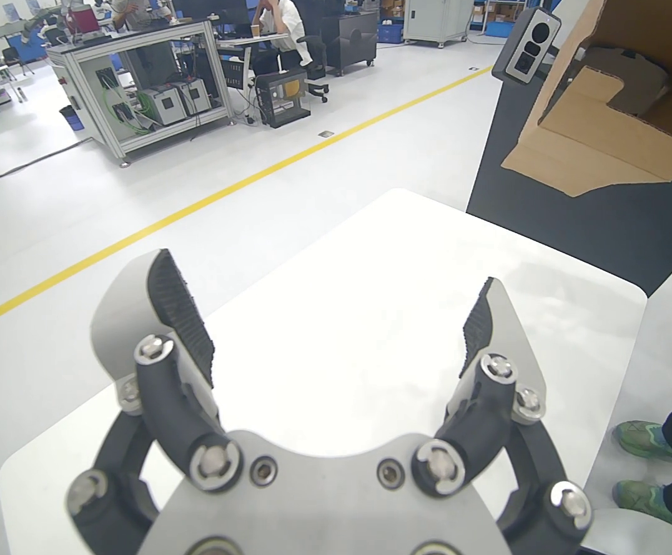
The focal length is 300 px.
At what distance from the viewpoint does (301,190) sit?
2.062 meters

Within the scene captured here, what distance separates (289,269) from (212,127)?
301.4 centimetres

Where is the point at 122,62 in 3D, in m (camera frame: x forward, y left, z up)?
(2.541, 2.037, 2.044)

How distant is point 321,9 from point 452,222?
3.717 m

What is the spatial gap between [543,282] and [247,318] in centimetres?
57.4

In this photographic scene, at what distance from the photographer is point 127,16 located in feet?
7.978

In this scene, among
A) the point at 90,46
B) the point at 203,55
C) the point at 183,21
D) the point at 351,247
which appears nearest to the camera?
the point at 351,247

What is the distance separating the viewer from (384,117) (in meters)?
2.871

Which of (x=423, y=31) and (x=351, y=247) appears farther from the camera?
(x=423, y=31)

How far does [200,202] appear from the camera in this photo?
2.039 metres

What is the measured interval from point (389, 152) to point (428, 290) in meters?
2.094

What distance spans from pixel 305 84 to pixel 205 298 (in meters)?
2.543

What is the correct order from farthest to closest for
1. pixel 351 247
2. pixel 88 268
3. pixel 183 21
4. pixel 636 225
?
pixel 183 21
pixel 88 268
pixel 636 225
pixel 351 247

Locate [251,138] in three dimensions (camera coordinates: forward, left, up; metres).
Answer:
(2.714, 0.798, 1.311)

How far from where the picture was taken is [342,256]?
2.177 feet

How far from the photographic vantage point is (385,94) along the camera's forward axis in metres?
3.363

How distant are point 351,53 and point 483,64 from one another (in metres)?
1.932

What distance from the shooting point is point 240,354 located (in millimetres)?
517

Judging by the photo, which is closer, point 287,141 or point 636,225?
point 636,225

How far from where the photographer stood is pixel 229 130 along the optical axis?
2.862 meters

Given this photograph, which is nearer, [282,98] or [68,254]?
[68,254]

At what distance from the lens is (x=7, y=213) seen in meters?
2.130

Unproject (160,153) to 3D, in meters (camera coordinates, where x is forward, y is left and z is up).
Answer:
(2.624, 1.631, 1.151)
